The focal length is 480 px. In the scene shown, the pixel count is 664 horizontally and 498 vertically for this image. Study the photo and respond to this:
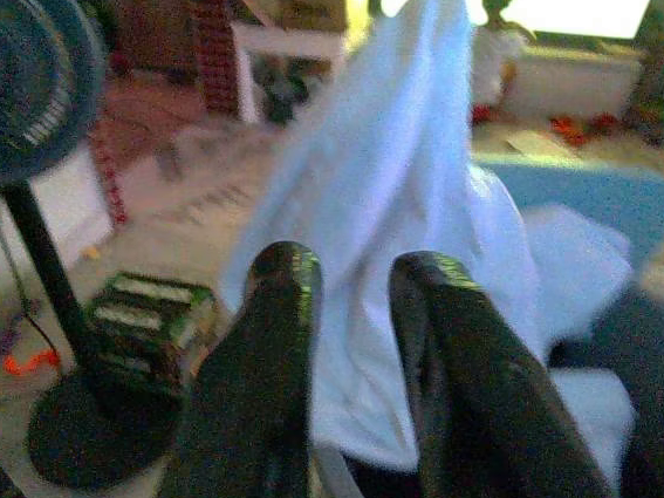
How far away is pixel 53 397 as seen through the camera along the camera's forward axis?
3.191 feet

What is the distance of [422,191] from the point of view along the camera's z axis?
10.97 inches

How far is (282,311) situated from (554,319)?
367 mm

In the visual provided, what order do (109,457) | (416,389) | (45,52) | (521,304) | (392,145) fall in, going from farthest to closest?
(109,457), (45,52), (521,304), (392,145), (416,389)

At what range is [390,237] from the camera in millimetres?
290

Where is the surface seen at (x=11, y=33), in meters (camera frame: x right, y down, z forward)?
(-0.359, -0.241, 0.517)

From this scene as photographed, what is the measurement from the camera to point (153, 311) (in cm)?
98.9

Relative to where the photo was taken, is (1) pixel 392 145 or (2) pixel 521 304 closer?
(1) pixel 392 145

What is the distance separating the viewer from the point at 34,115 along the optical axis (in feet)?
1.818

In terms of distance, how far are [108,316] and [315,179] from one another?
84.3 centimetres

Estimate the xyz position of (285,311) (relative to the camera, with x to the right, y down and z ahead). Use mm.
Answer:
(-7, 9, 72)

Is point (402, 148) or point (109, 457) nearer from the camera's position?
point (402, 148)

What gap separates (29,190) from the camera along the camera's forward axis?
0.670 metres

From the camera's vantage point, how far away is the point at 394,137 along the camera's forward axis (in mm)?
256

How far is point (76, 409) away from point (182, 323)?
274mm

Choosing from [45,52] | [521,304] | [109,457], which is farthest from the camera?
[109,457]

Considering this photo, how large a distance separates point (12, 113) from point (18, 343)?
0.748 meters

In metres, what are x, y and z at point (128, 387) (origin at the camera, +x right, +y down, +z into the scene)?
(-0.429, 0.292, 0.990)

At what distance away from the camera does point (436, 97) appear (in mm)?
262

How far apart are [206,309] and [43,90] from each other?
23.67 inches

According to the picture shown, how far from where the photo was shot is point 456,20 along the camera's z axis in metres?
0.248

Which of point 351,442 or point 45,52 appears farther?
point 45,52

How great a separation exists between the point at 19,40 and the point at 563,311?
2.067ft
